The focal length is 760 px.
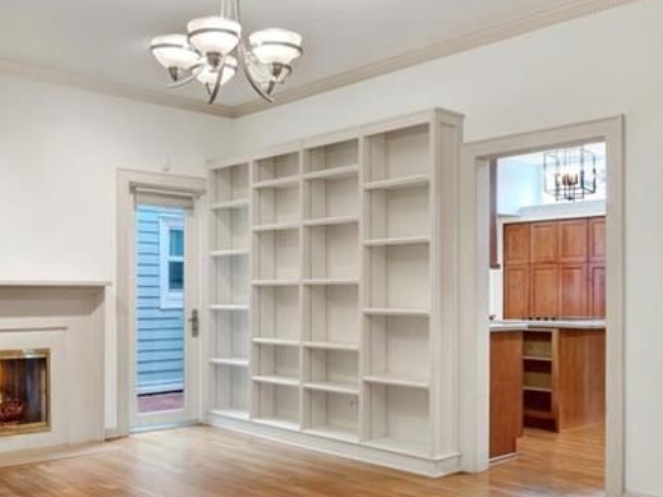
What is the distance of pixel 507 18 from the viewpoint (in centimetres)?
513

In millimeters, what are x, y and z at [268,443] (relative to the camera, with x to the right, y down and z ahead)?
(-534, 1627, 6224)

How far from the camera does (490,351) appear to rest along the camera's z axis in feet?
18.6

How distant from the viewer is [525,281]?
10.2 meters

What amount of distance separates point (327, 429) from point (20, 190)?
3.13 m

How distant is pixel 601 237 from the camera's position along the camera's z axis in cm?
949

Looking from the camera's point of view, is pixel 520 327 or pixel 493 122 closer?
pixel 493 122

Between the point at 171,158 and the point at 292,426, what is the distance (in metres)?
2.67

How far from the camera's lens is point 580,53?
4.87 meters

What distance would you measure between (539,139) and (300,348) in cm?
247

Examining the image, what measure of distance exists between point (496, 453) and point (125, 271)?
3.42 m

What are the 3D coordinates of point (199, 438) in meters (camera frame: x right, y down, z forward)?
(-1.13, 1.63, 6.36)

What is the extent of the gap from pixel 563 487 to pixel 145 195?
14.1ft

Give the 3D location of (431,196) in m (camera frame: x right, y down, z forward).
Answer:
(0.68, -0.35, 5.36)

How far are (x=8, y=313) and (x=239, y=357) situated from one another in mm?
2218

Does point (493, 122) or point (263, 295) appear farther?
point (263, 295)

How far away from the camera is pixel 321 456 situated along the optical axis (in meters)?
5.74

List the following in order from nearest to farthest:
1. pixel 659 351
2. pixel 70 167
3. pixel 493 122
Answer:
1. pixel 659 351
2. pixel 493 122
3. pixel 70 167

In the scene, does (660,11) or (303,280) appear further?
(303,280)

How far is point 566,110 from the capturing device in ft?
16.2

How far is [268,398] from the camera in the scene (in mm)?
6729

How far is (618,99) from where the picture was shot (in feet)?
15.4

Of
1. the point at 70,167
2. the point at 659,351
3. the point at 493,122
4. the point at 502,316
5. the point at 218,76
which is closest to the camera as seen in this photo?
the point at 218,76
